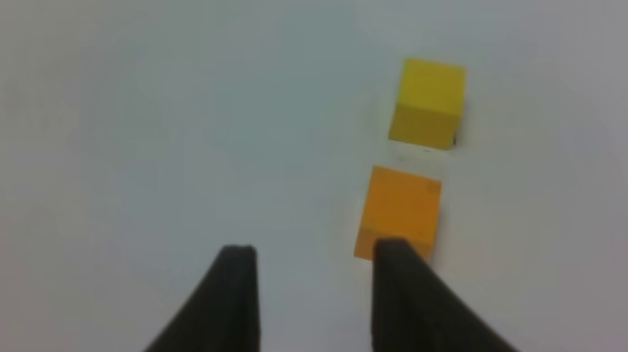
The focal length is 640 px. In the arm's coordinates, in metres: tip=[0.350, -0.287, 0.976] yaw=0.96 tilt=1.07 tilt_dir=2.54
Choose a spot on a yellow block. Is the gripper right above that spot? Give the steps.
Yellow block: at (430, 103)
Where the gripper would land: below the picture
Offset right in the picture ≈ 0.083 m
Offset up in the picture ≈ 0.209 m
Picture right, in the arm's axes = (cos(yaw), sin(yaw)) = (cos(0.96), sin(0.96)) = (0.574, 0.819)
Picture up, in the arm's axes = (-sin(yaw), cos(yaw)) = (-0.819, 0.574)
Move = offset right · picture right + offset up · picture up = 0.083 · (0.574, 0.819) + 0.209 · (-0.819, 0.574) = (-0.124, 0.188) m
Target = tip + move = (0.350, -0.287) + (-0.124, 0.188) = (0.226, -0.099) m
Distance to move = √((-0.124)² + 0.188²) = 0.225 m
Lined up (within 0.02 m)? 0.225 ≥ 0.02, so no
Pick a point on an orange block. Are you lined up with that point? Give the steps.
Orange block: at (400, 212)
Where the gripper would land: below the picture
Offset right in the picture ≈ 0.056 m
Offset up in the picture ≈ 0.132 m
Picture right, in the arm's axes = (cos(yaw), sin(yaw)) = (cos(0.96), sin(0.96)) = (0.574, 0.819)
Picture up, in the arm's axes = (-sin(yaw), cos(yaw)) = (-0.819, 0.574)
Move = offset right · picture right + offset up · picture up = 0.056 · (0.574, 0.819) + 0.132 · (-0.819, 0.574) = (-0.076, 0.122) m
Target = tip + move = (0.350, -0.287) + (-0.076, 0.122) = (0.274, -0.165) m
Distance to move = √((-0.076)² + 0.122²) = 0.144 m
Lined up (within 0.02 m)? 0.144 ≥ 0.02, so no
